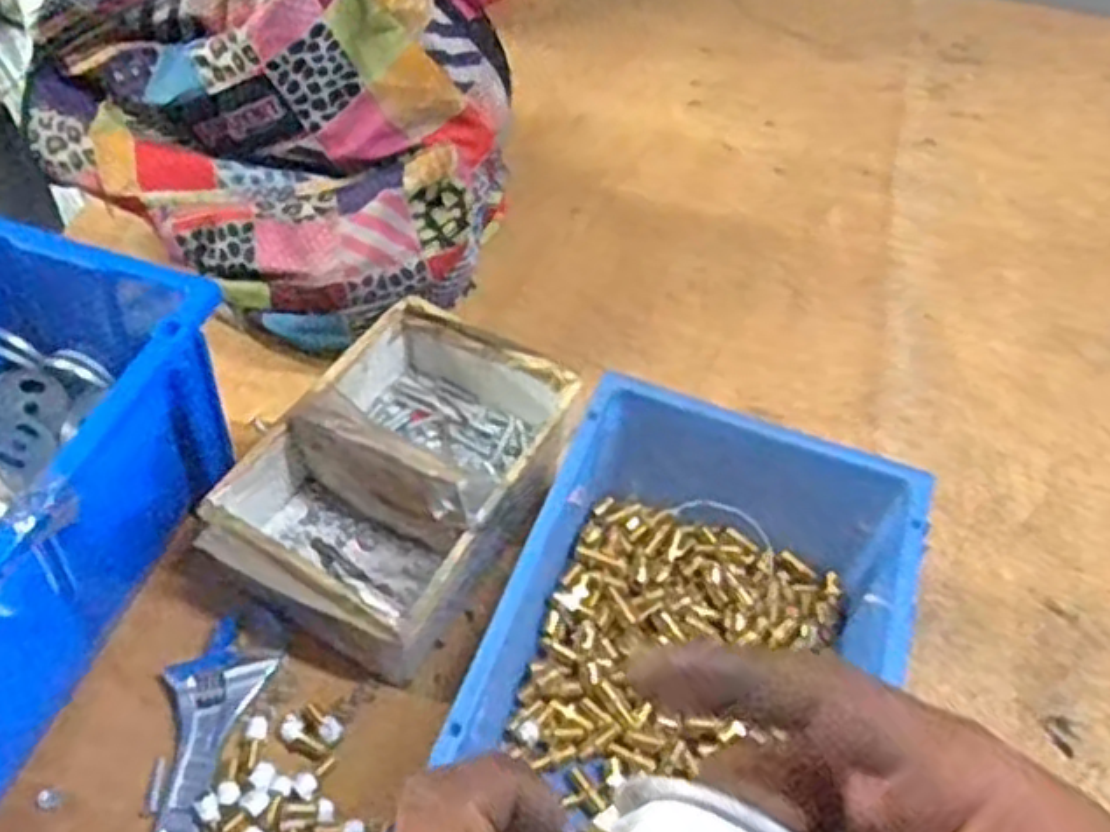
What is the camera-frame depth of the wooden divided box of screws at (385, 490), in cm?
67.4
